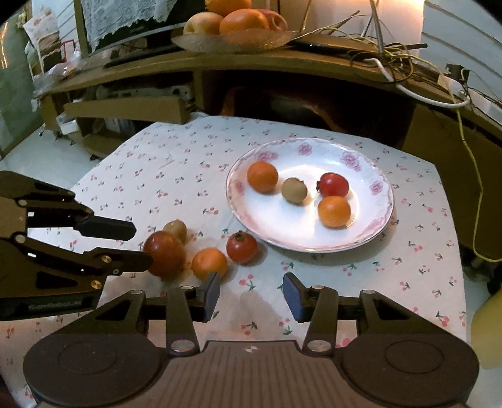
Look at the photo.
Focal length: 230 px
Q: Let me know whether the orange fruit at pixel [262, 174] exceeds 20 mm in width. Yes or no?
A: yes
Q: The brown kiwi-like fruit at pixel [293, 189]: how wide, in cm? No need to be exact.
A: 3
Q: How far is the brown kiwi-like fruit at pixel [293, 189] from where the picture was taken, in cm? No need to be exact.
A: 24
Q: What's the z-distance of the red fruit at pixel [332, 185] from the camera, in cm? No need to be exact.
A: 24
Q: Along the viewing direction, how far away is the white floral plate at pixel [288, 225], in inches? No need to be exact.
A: 9
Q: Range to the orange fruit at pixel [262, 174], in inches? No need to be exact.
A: 10
